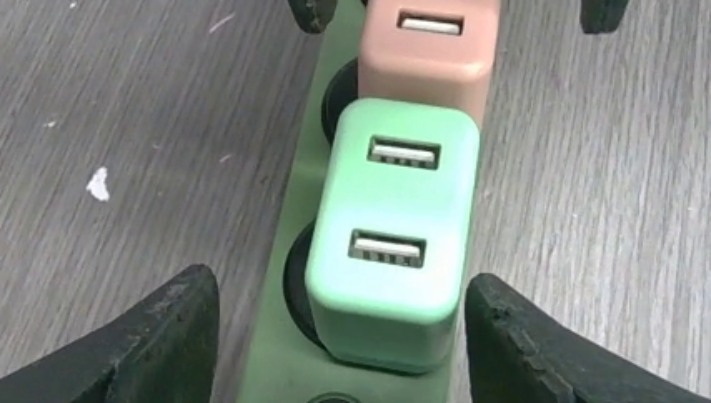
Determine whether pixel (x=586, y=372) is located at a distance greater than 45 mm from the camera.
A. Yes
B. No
A.
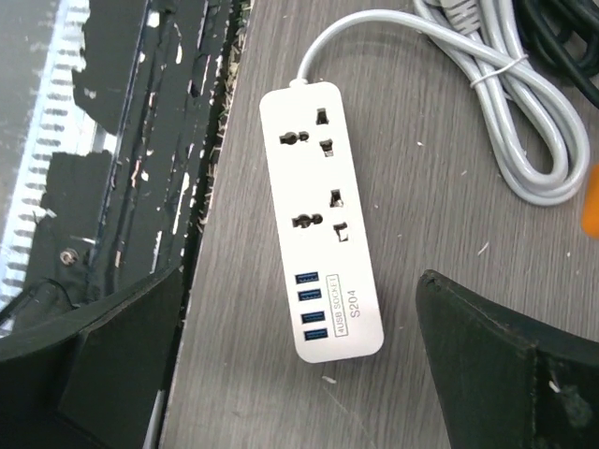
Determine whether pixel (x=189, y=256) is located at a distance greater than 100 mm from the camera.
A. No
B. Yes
B.
